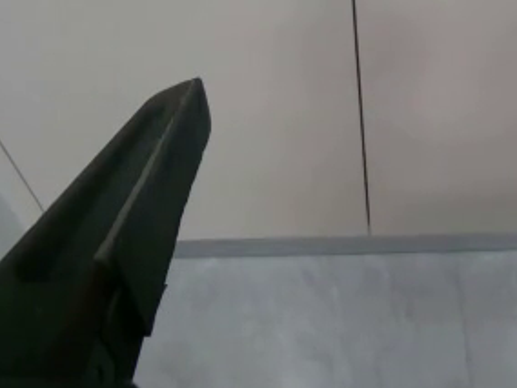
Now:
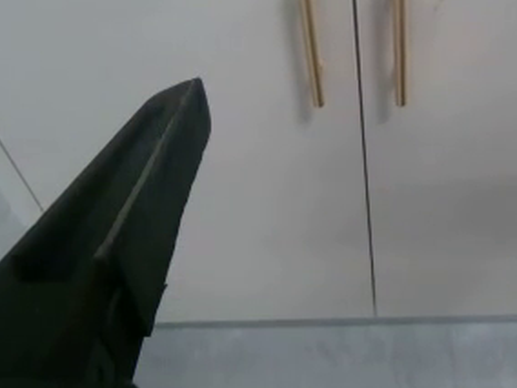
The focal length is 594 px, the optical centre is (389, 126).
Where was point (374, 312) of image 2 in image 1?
[367, 230]
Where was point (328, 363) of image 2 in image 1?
[316, 298]
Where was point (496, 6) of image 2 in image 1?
out of view
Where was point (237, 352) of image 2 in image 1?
[211, 288]
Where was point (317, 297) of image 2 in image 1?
[301, 209]
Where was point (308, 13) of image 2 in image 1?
out of view
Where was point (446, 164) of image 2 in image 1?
[454, 10]
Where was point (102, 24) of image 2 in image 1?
out of view
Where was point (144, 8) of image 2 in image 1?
out of view
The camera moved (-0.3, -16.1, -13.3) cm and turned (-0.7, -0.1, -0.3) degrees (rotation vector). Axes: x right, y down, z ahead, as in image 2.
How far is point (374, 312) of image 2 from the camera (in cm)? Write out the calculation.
Same point in image 1: (367, 230)
Lens distortion: small
Corrected for the turn = (367, 230) rotated by (0.7, 0.1, 0.3) degrees = (368, 222)
Disparity in y = 222 − 312 = -90 px
Pixels from centre = 222 − 126 = 96 px
Depth = (focal length × move down − pixels from centre × move ahead) / disparity = (594 × (-16.1) − 96 × (-13.3)) / (-90) = (-9563.4 − (-1276.8)) / (-90) = -8286.6 / (-90) = 92.1 cm
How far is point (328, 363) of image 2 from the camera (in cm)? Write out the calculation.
Same point in image 1: (316, 298)
Lens distortion: small
Corrected for the turn = (316, 298) rotated by (0.7, 0.1, 0.3) degrees = (316, 290)
Disparity in y = 290 − 363 = -73 px
Pixels from centre = 290 − 126 = 164 px
Depth = (focal length × move down − pixels from centre × move ahead) / disparity = (594 × (-16.1) − 164 × (-13.3)) / (-73) = (-9563.4 − (-2181.2)) / (-73) = -7382.2 / (-73) = 101.1 cm
